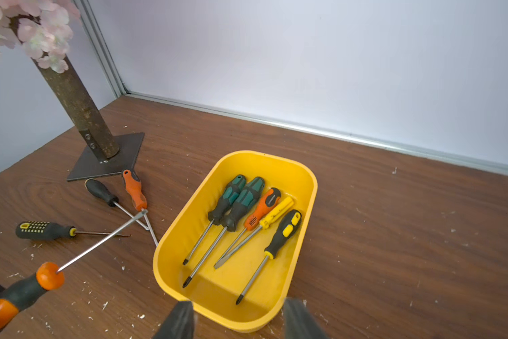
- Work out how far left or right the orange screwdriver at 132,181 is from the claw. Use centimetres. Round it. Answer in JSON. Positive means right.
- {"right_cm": -20}
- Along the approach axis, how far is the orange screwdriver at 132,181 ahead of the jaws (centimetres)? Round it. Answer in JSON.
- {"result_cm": 34}
